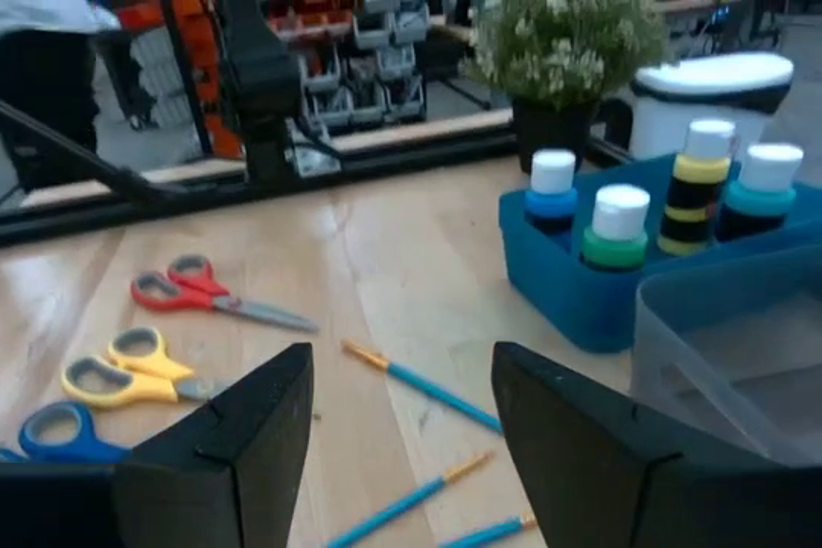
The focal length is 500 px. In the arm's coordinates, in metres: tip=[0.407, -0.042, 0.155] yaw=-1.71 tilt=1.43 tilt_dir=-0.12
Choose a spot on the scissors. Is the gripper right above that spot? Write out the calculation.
Scissors: pixel (177, 289)
Spot straight below the gripper: below the picture
Offset right in the picture ≈ -0.184 m
Offset up in the picture ≈ 0.280 m
Picture right, in the arm's axes = (cos(yaw), sin(yaw)) = (cos(-1.71), sin(-1.71)) = (-0.139, -0.990)
Picture up, in the arm's axes = (-sin(yaw), cos(yaw)) = (0.990, -0.139)
Move = offset right · picture right + offset up · picture up = -0.184 · (-0.139, -0.990) + 0.280 · (0.990, -0.139) = (0.303, 0.143) m
Goal = tip + move = (0.407, -0.042) + (0.303, 0.143) = (0.710, 0.101) m
Length of the move = √(0.303² + 0.143²) = 0.335 m
Lined up (within 0.02 m)? 0.335 ≥ 0.02, so no
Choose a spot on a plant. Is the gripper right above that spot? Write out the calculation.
Plant: pixel (562, 50)
Spot straight below the gripper: below the picture
Offset right in the picture ≈ 0.170 m
Offset up in the picture ≈ 0.380 m
Picture right, in the arm's axes = (cos(yaw), sin(yaw)) = (cos(-1.71), sin(-1.71)) = (-0.139, -0.990)
Picture up, in the arm's axes = (-sin(yaw), cos(yaw)) = (0.990, -0.139)
Move = offset right · picture right + offset up · picture up = 0.170 · (-0.139, -0.990) + 0.380 · (0.990, -0.139) = (0.353, -0.221) m
Goal = tip + move = (0.407, -0.042) + (0.353, -0.221) = (0.760, -0.263) m
Length of the move = √(0.353² + (-0.221)²) = 0.416 m
Lined up (within 0.02 m)? 0.416 ≥ 0.02, so no
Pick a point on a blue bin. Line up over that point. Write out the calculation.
Blue bin: pixel (580, 296)
Spot straight below the gripper: below the picture
Offset right in the picture ≈ 0.110 m
Offset up in the picture ≈ 0.166 m
Picture right, in the arm's axes = (cos(yaw), sin(yaw)) = (cos(-1.71), sin(-1.71)) = (-0.139, -0.990)
Picture up, in the arm's axes = (-sin(yaw), cos(yaw)) = (0.990, -0.139)
Move = offset right · picture right + offset up · picture up = 0.110 · (-0.139, -0.990) + 0.166 · (0.990, -0.139) = (0.149, -0.132) m
Goal = tip + move = (0.407, -0.042) + (0.149, -0.132) = (0.556, -0.174) m
Length of the move = √(0.149² + (-0.132)²) = 0.199 m
Lined up already (within 0.02 m)? 0.199 ≥ 0.02, so no
